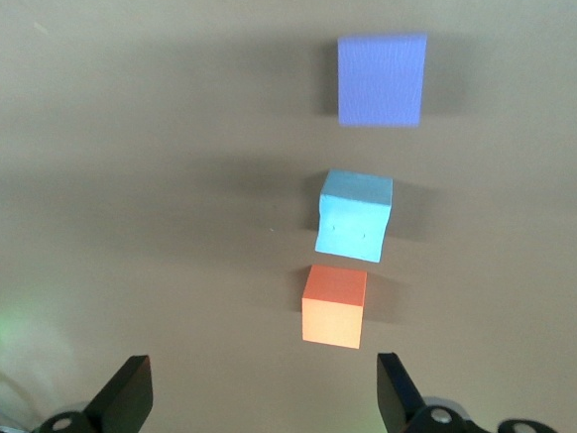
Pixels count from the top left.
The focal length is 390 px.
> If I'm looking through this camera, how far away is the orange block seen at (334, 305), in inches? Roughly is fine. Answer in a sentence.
Looking through the camera, the orange block seen at (334, 305) is about 15 in away.
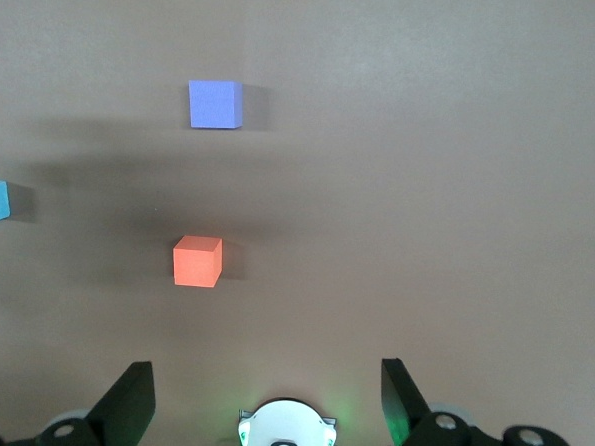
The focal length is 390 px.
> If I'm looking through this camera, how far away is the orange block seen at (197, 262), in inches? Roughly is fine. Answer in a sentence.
Looking through the camera, the orange block seen at (197, 262) is about 23 in away.
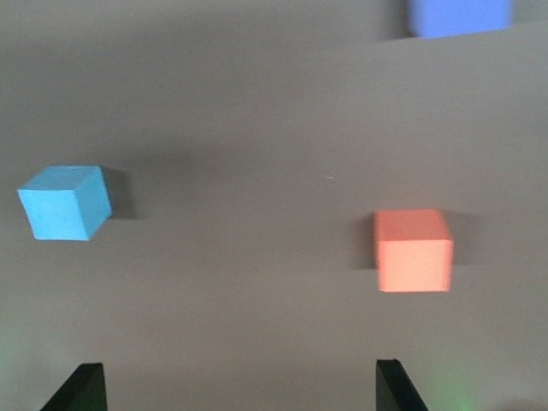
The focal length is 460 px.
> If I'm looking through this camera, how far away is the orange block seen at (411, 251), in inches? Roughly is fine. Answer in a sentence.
Looking through the camera, the orange block seen at (411, 251) is about 17 in away.
